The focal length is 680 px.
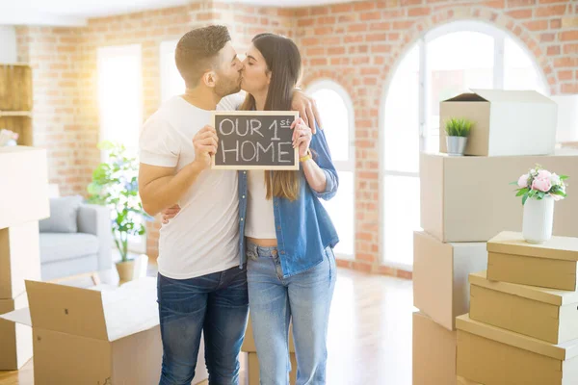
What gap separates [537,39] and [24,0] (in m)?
4.20

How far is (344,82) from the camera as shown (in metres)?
6.16

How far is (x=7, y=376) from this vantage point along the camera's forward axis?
364cm

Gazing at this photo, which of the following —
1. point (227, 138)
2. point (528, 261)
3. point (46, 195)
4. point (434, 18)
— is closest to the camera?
point (227, 138)

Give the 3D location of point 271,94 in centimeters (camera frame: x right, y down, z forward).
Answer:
(-6, -31, 213)

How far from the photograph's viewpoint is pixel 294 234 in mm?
2105

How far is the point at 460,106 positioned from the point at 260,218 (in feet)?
4.02

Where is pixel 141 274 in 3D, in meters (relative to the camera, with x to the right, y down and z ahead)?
(-1.13, 0.63, 5.23)

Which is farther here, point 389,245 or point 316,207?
point 389,245

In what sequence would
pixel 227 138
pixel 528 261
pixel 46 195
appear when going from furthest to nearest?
pixel 46 195
pixel 528 261
pixel 227 138

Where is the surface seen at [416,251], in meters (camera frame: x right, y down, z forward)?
(0.58, 0.27, 3.10)

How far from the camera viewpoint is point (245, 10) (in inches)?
240

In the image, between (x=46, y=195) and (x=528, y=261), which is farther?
(x=46, y=195)

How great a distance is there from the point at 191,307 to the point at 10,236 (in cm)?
184

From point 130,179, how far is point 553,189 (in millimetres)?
4120

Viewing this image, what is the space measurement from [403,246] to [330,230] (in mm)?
3815

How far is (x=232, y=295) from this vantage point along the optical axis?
7.38 feet

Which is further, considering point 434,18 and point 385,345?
point 434,18

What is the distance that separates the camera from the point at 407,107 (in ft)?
19.1

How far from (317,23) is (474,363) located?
4344 mm

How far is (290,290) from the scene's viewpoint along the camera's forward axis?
84.4 inches

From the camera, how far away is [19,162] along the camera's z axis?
351cm

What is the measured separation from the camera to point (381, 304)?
505cm
